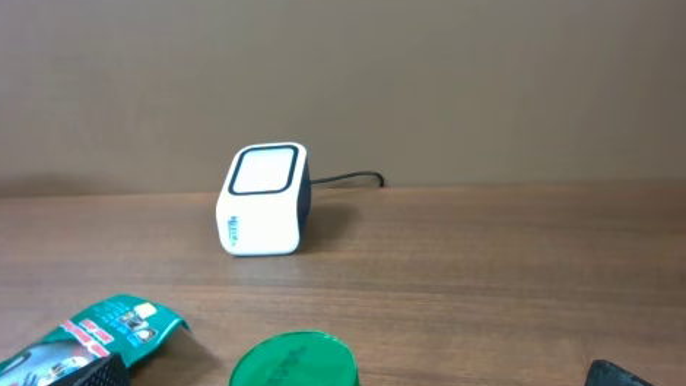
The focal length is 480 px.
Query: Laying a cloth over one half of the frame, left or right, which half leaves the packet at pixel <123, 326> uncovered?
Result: right
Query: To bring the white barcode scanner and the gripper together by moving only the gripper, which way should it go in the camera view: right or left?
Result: left
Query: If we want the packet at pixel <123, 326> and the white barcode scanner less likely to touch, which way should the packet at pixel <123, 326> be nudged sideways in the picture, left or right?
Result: left
